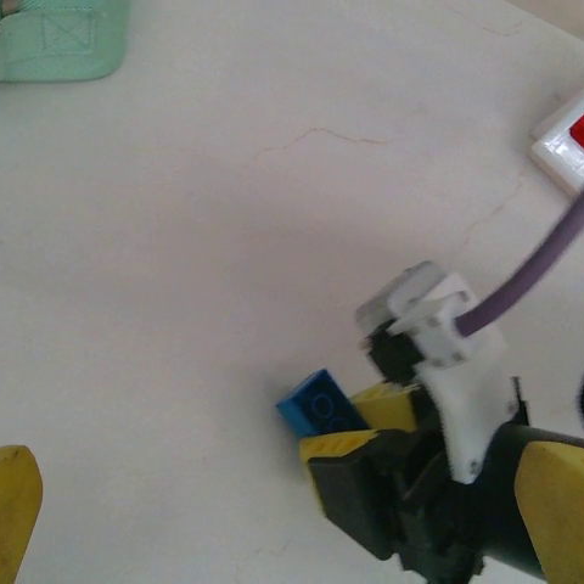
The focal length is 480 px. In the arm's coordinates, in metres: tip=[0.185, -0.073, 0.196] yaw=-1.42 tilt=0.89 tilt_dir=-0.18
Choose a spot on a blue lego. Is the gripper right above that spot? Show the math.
Blue lego: at (315, 408)
Going straight down, the gripper lands at: (146, 477)
Error right in the picture ≈ 0.087 m
Error up in the picture ≈ 0.036 m
Picture right, in the arm's axes = (cos(yaw), sin(yaw)) = (cos(-1.42), sin(-1.42)) = (0.150, -0.989)
Picture up, in the arm's axes = (-sin(yaw), cos(yaw)) = (0.989, 0.150)
Move = error right × picture right + error up × picture up = 0.087 × (0.150, -0.989) + 0.036 × (0.989, 0.150) = (0.049, -0.081) m
Target = tip + move = (0.185, -0.073) + (0.049, -0.081) = (0.234, -0.154) m
Distance to move = √(0.049² + (-0.081)²) = 0.095 m
Lined up (within 0.02 m)? 0.095 ≥ 0.02, so no
